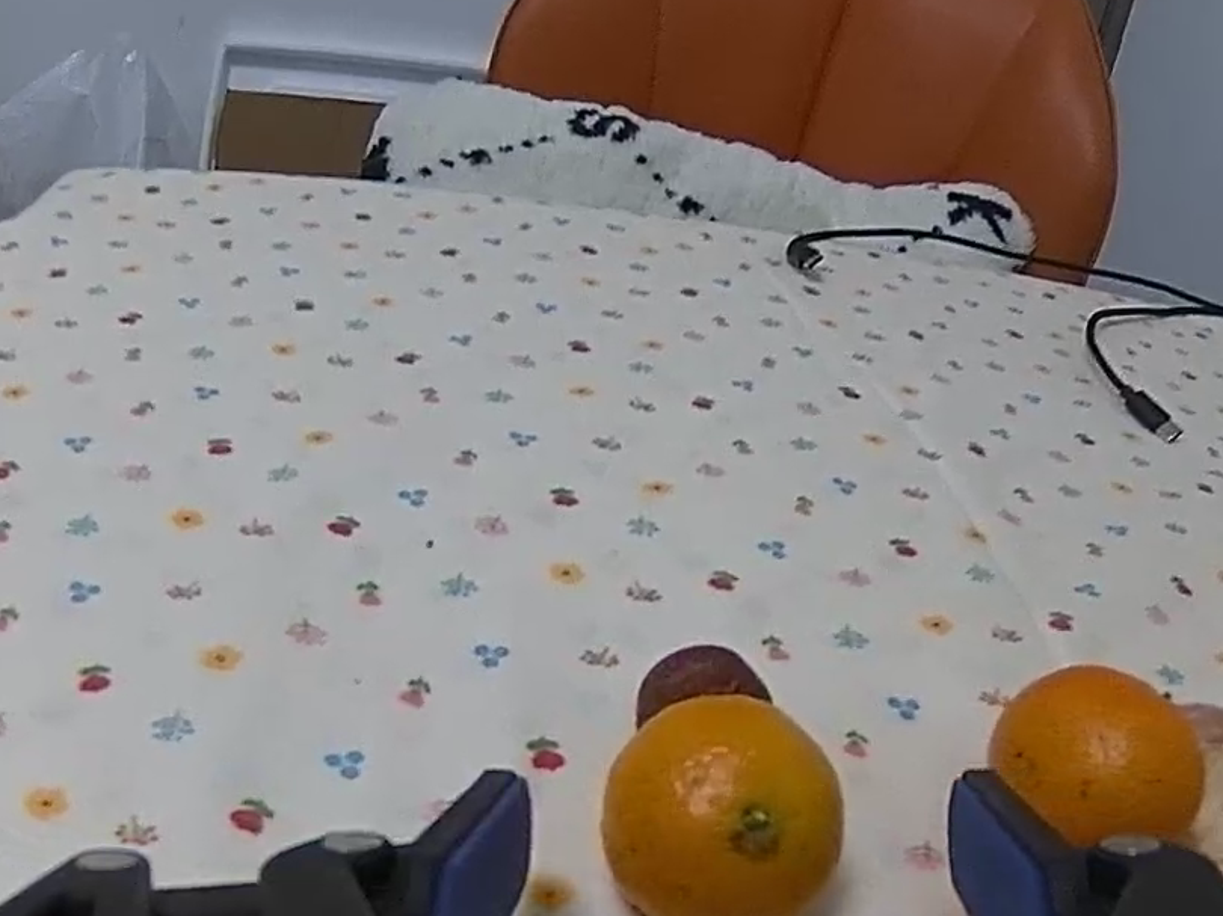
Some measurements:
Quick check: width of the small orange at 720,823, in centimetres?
Maybe 3.8cm.
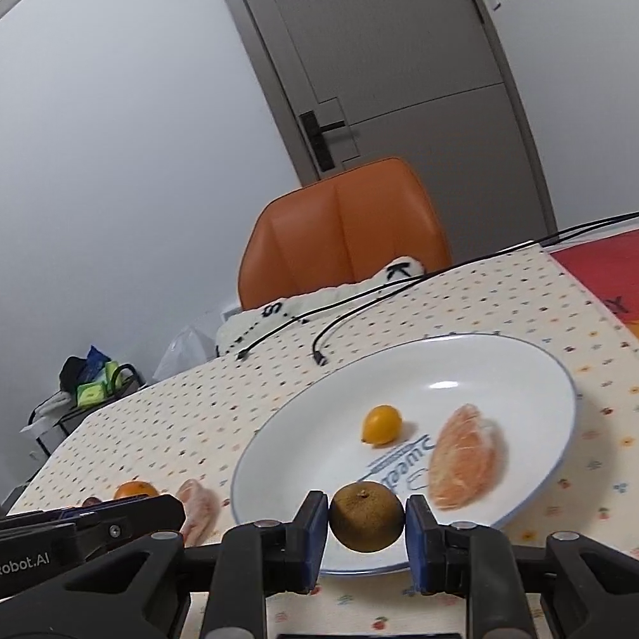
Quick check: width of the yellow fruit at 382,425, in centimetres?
Maybe 2.5cm.
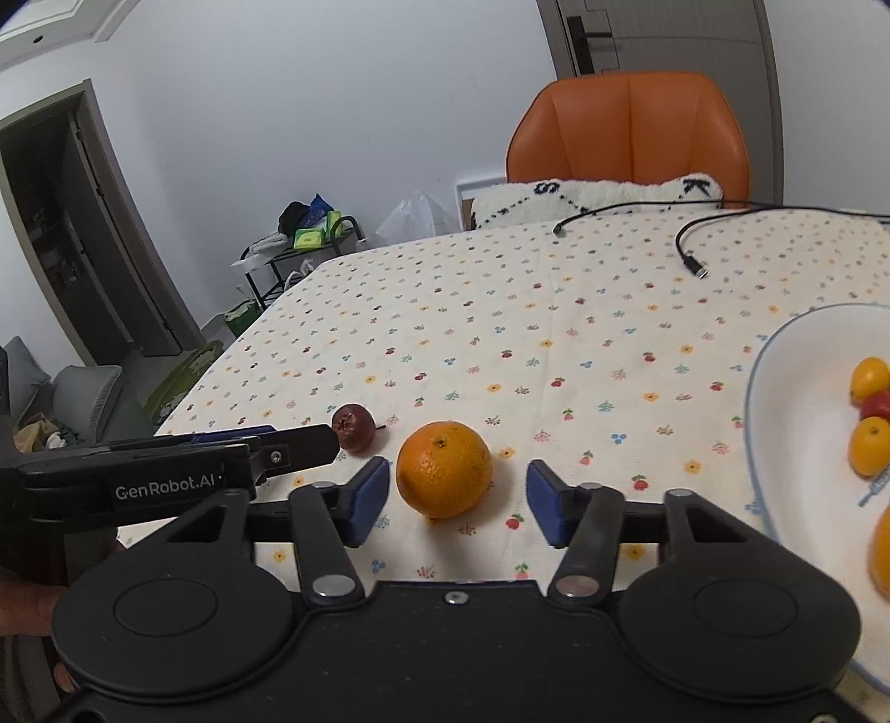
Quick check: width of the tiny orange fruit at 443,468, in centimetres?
Maybe 4.1cm.
